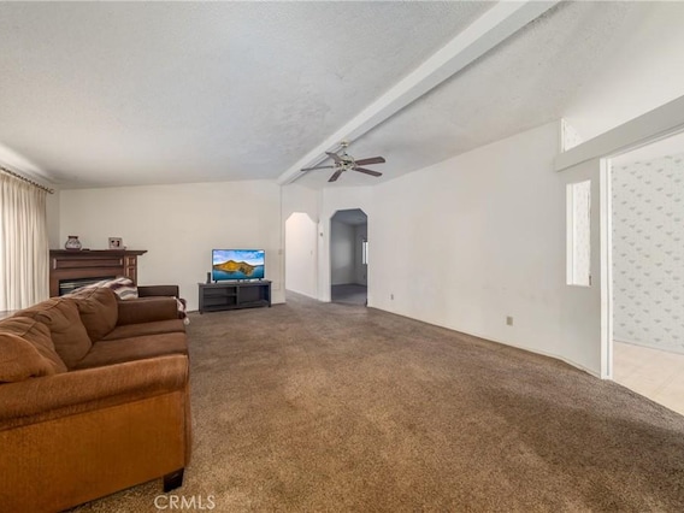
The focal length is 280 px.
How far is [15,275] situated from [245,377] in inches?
127

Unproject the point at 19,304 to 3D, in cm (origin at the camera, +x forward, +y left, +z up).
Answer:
(320, 400, -59)

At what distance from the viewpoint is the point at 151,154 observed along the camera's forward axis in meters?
3.37

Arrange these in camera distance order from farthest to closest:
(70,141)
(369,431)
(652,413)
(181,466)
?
(70,141), (652,413), (369,431), (181,466)

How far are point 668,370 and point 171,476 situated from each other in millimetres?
4540

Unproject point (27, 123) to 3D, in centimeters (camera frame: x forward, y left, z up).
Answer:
(226, 276, 116)

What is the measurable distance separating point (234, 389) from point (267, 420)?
58cm

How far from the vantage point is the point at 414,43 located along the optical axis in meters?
1.97

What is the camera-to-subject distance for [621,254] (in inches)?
157

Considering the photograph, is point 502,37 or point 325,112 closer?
point 502,37

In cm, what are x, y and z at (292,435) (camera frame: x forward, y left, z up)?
(176, 33, -115)

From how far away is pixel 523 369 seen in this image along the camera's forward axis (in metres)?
2.91

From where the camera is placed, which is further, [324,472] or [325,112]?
[325,112]

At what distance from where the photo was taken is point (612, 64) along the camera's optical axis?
234 centimetres

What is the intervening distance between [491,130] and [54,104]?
4274 mm

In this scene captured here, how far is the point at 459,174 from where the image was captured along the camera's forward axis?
4.20m

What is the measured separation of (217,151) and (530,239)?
4084 millimetres

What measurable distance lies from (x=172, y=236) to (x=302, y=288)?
3.67 meters

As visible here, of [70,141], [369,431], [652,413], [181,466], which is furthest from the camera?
[70,141]

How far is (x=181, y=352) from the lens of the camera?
6.87 ft

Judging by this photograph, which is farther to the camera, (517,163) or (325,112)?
(517,163)

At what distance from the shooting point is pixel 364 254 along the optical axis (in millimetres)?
10081

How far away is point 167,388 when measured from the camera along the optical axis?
1.25 m
